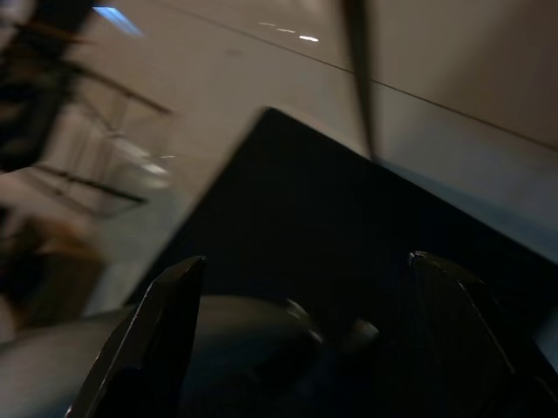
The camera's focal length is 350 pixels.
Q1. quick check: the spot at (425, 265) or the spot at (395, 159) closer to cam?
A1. the spot at (425, 265)

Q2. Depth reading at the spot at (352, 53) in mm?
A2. 496 mm

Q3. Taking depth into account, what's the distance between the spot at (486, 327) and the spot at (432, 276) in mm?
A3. 24 mm

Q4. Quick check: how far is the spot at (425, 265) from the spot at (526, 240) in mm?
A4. 671 mm

